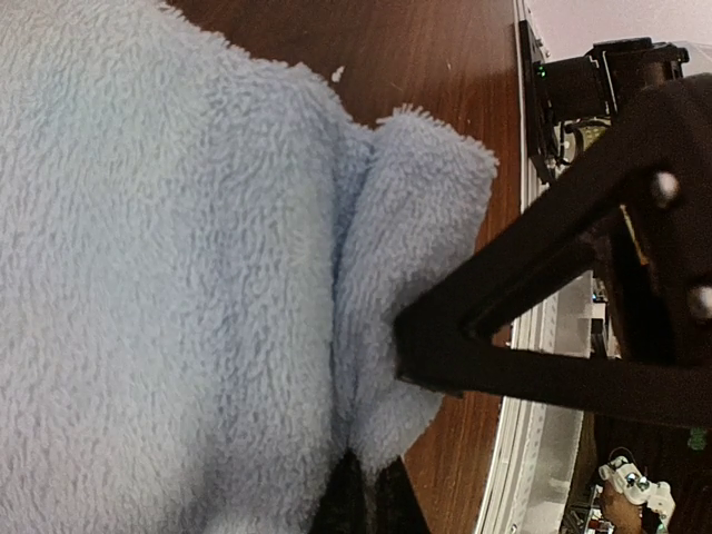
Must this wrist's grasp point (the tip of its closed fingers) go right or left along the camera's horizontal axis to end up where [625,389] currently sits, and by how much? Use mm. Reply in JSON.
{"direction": "right", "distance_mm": 45}

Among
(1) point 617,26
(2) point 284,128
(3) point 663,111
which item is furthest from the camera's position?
(1) point 617,26

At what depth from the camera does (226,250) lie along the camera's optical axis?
0.07m

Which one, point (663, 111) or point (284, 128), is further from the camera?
point (284, 128)

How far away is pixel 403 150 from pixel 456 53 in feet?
0.45

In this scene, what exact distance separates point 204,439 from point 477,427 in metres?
0.16

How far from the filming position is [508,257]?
7.4cm

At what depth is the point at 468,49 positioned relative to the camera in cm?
19.6

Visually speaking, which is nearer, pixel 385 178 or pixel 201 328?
pixel 201 328

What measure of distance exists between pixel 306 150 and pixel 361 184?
0.065 ft

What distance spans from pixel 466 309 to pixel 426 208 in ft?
0.08

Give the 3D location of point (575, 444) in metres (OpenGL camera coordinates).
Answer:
(0.370, -0.291, -0.543)

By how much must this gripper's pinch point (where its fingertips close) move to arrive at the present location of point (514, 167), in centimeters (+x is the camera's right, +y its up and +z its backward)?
(10.6, 13.3, -15.4)

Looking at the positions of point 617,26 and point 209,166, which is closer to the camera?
point 209,166

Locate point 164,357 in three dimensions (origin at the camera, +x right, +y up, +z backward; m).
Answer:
(-0.037, -0.014, -0.060)

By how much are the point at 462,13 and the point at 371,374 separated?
0.23 m

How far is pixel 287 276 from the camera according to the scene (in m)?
0.08

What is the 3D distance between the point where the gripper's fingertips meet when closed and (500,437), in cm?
15.5

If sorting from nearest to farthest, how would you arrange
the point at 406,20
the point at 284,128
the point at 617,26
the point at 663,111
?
the point at 663,111 → the point at 284,128 → the point at 406,20 → the point at 617,26

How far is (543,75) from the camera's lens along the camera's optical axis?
0.29 metres

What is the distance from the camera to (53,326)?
0.04 meters

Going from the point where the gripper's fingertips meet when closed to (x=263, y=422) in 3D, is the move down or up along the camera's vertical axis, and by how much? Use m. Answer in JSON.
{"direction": "up", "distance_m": 0.023}

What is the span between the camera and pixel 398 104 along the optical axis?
13.2 centimetres

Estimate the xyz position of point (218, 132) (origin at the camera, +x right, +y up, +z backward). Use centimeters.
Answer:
(-2.9, 2.9, -6.7)

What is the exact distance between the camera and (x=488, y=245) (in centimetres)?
7.7

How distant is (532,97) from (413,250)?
29.6 centimetres

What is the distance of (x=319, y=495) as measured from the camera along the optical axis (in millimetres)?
81
